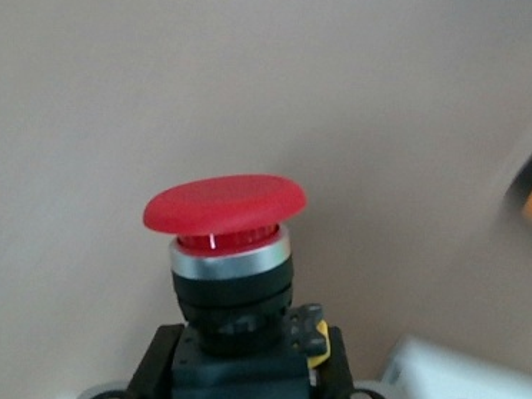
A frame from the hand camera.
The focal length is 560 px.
real length of the red cap at x=225, y=208	4.0 centimeters.
the red cap at x=225, y=208 z distance from camera	13.1 centimeters.
